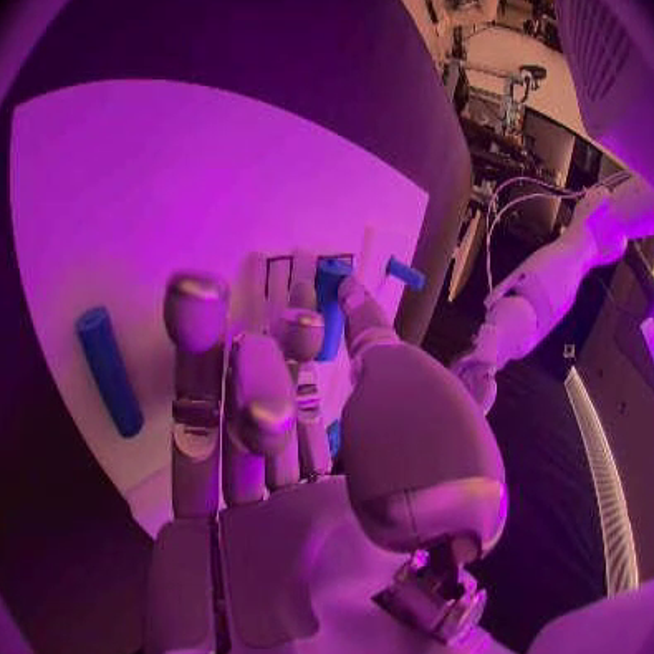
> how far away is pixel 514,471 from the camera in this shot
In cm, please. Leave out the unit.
92.1
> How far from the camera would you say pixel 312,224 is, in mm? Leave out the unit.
150
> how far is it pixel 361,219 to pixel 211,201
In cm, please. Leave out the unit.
13.4
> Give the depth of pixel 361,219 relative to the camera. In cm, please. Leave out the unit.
19.2
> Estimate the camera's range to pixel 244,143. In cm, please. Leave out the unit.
9.4
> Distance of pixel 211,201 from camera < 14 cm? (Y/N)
Y
